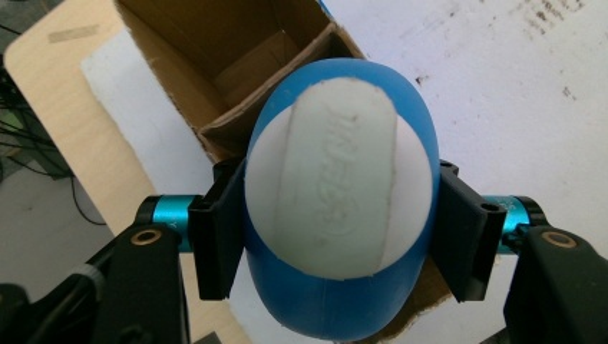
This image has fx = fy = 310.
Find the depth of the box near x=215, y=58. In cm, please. 30cm
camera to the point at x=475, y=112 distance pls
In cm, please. 31cm
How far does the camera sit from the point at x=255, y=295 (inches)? 13in
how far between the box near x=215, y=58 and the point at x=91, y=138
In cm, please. 19cm
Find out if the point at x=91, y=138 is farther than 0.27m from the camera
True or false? true
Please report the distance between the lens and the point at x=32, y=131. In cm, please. 100cm
